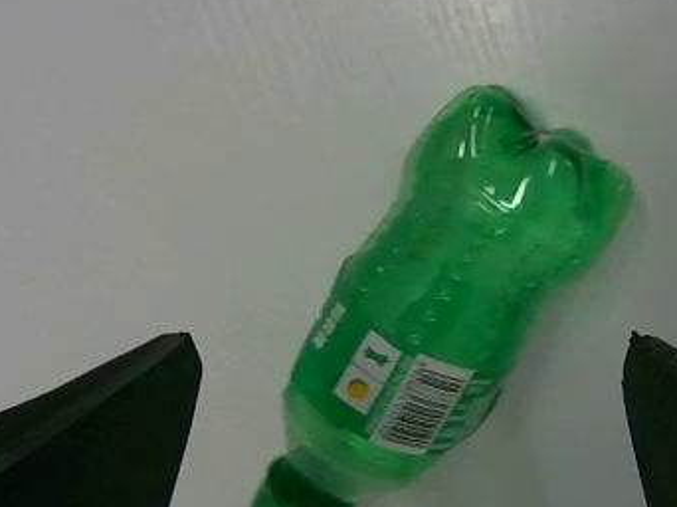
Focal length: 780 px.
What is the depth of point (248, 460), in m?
0.292
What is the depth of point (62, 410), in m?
0.104
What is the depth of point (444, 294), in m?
0.204
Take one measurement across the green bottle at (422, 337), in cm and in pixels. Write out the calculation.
True size ≈ 5.7 cm
Opposite edges: (336, 277), (500, 392)
Size in pixels = √((500 - 336)² + (392 - 277)²) = 200 px
